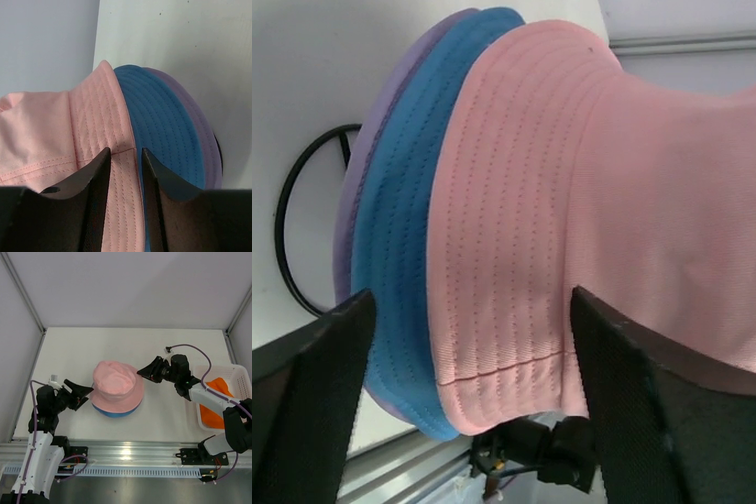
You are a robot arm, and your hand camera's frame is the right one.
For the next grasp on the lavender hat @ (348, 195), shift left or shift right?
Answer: For alignment with the lavender hat @ (348, 195), the direction of travel is left.
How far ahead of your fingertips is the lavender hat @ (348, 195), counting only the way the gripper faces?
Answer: Only counting the approach direction, the lavender hat @ (348, 195) is forward of the fingertip plane by 4.6cm.
